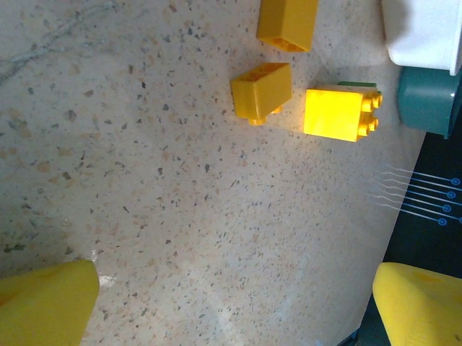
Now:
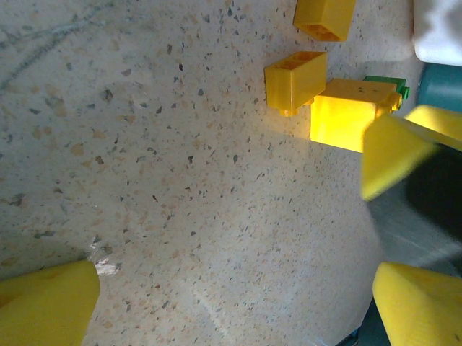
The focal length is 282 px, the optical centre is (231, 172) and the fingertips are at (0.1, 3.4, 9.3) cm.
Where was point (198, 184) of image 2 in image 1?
[170, 193]
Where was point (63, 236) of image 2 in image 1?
[33, 250]
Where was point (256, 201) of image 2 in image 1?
[233, 207]
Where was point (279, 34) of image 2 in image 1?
[242, 48]
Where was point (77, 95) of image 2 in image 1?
[40, 117]
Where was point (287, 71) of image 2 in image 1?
[250, 82]
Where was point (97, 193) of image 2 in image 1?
[66, 207]
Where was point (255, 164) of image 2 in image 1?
[229, 172]
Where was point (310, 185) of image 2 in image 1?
[289, 190]
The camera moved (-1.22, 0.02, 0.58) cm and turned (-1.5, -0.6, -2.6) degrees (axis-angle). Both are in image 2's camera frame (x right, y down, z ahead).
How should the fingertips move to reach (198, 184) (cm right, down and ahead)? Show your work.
In image 1: (170, 193)
Lens distortion: small
Corrected for the turn = (170, 193) rotated by (1.5, 0.6, 2.6) degrees = (172, 183)
Parallax in x = 172 − 198 = -26 px
Pixels from centre = 172 − 231 = -59 px
Depth = (focal length × move right − pixels from centre × move ahead) / parallax = (282 × (-1.22) − (-59) × 0.58) / (-26) = (-344.04 − (-34.22)) / (-26) = -309.82 / (-26) = 11.9 cm
Right of the camera = (x − centre x) × depth / focal length = (198 − 231) × 11.9 / 282 = -1.4 cm
Down from the camera = (y − centre y) × depth / focal length = (184 − 172) × 11.9 / 282 = 0.5 cm
Offset = (right, down, depth) − fingertips = (-1.4, 0.5, 11.9) − (0.1, 3.4, 9.3) = (-1.5, -2.9, 2.6) cm
Between the fingers? no
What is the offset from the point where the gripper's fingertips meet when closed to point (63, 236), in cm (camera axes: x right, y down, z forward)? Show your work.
In image 1: (33, 250)
Lens distortion: small
Corrected for the turn = (33, 250) rotated by (1.5, 0.6, 2.6) degrees = (36, 233)
Parallax in x = 36 − 63 = -27 px
Pixels from centre = 36 − 231 = -195 px
Depth = (focal length × move right − pixels from centre × move ahead) / parallax = (282 × (-1.22) − (-195) × 0.58) / (-27) = (-344.04 − (-113.1)) / (-27) = -230.94 / (-27) = 8.6 cm
Right of the camera = (x − centre x) × depth / focal length = (63 − 231) × 8.6 / 282 = -5.1 cm
Down from the camera = (y − centre y) × depth / focal length = (236 − 172) × 8.6 / 282 = 2.0 cm
Offset = (right, down, depth) − fingertips = (-5.1, 2.0, 8.6) − (0.1, 3.4, 9.3) = (-5.2, -1.4, -0.7) cm
Between the fingers? no
